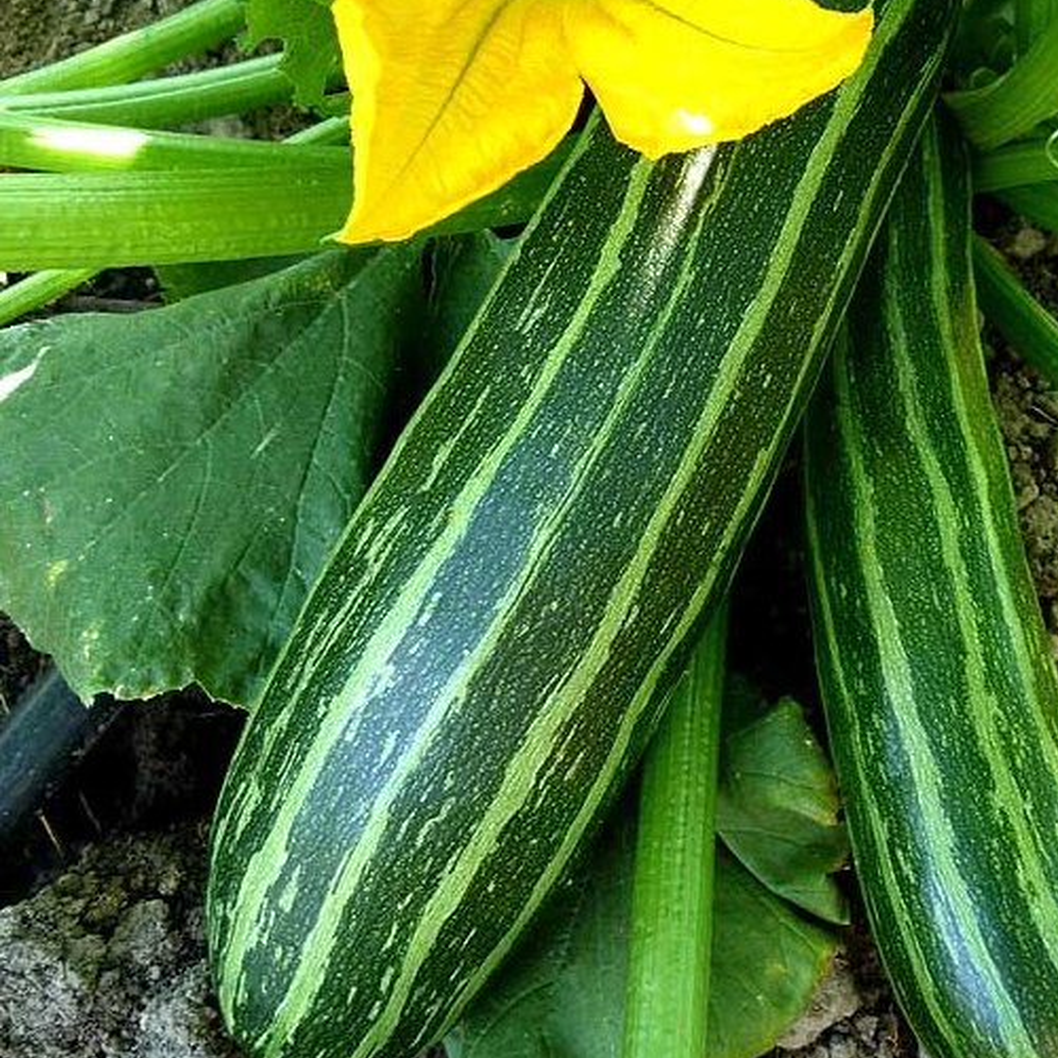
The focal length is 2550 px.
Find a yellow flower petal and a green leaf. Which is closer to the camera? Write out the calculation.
Yellow flower petal: at (701, 34), depth ≈ 52.3 cm
Green leaf: at (582, 1001), depth ≈ 59.6 cm
Depths: 52.3 < 59.6
Answer: yellow flower petal
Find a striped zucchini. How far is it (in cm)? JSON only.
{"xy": [557, 542], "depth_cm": 55.5}
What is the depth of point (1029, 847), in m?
0.566
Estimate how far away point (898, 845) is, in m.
0.577
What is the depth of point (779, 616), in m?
0.672
